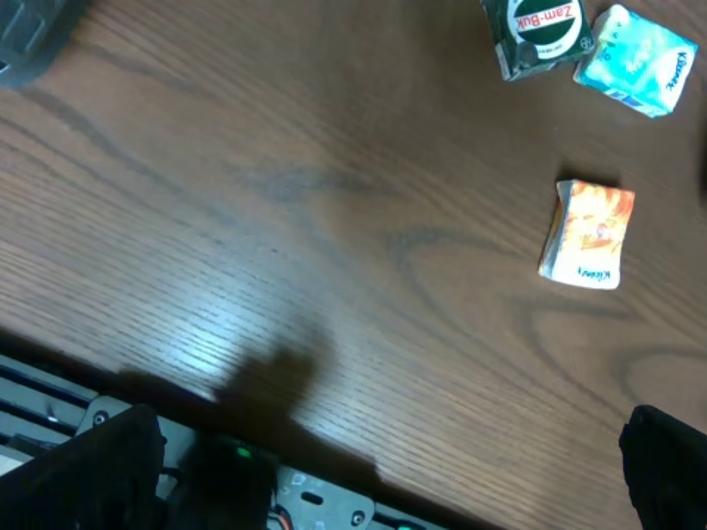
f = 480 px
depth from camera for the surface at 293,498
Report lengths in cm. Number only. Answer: 32.4
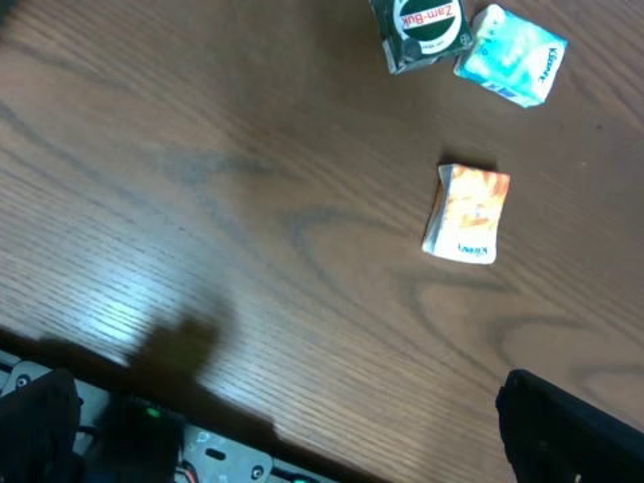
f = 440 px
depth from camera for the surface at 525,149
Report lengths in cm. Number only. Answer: 39.5
